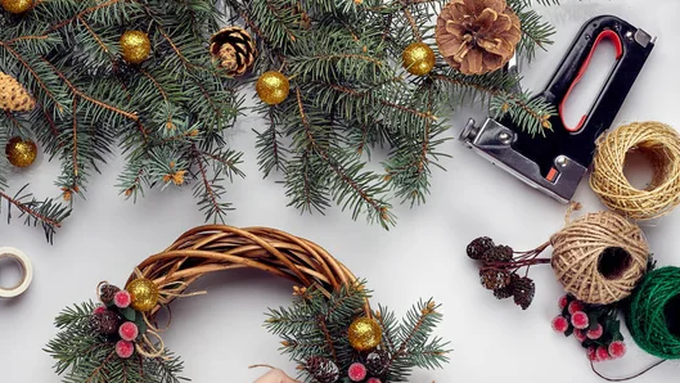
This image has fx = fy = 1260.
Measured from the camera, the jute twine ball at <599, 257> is 969 mm away.
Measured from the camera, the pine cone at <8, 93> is 921 mm away.
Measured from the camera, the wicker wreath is 964 mm away.
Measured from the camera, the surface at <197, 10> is 928 mm away.
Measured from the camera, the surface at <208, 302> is 997 mm away.
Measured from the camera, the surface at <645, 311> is 947 mm away.
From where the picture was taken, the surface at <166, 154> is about 937 mm away.
